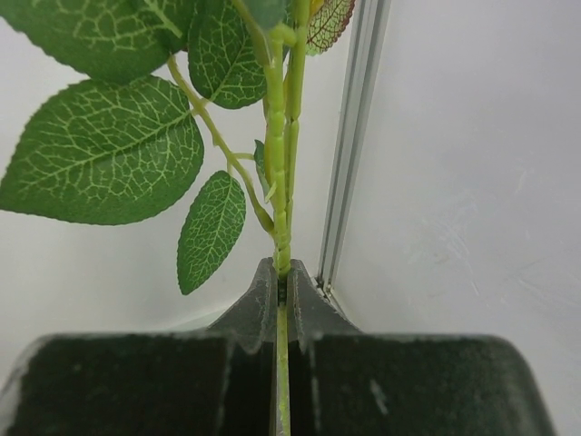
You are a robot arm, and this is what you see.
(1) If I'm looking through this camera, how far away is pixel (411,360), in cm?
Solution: Close to 3.3 cm.
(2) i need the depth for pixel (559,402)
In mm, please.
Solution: That's 346 mm.
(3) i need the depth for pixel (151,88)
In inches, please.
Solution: 3.2 in.
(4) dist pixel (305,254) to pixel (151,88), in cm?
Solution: Looks like 64.5 cm.
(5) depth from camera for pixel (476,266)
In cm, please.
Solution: I'd estimate 39.7 cm.
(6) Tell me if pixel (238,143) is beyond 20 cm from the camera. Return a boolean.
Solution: true
